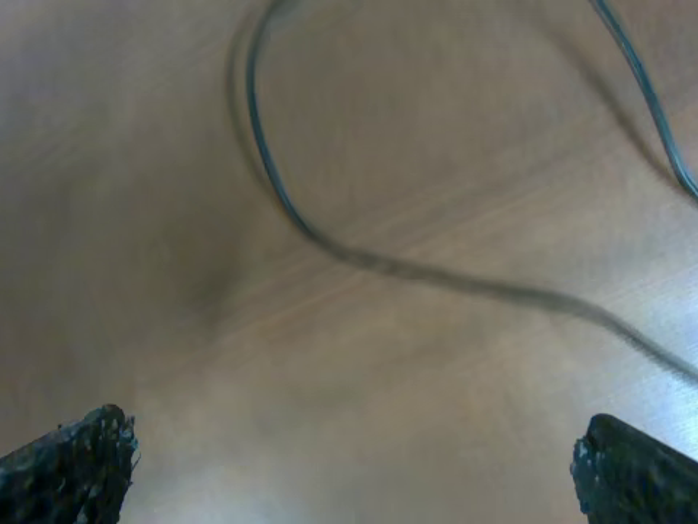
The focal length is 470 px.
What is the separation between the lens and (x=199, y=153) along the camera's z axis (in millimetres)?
314

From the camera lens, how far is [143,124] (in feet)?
1.06

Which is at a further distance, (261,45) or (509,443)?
(261,45)

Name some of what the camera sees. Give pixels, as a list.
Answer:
- cable [482, 281]

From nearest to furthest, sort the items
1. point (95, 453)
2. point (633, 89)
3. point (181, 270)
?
point (95, 453) < point (633, 89) < point (181, 270)

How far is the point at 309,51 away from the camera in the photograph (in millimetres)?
298

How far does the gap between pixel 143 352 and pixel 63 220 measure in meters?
0.11

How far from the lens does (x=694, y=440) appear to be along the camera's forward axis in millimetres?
243

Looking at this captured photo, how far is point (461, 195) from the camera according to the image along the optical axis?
0.897ft

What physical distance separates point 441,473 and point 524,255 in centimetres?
13.5

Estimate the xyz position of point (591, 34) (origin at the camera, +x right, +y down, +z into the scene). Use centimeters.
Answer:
(13.6, -12.8, 25.9)

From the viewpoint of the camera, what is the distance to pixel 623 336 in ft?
0.83

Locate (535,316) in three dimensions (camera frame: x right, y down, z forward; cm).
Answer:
(10.5, 3.1, 26.2)

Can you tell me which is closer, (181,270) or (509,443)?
(509,443)

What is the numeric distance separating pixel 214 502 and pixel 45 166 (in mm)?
262

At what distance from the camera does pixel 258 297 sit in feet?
0.99

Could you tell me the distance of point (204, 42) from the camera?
315 mm
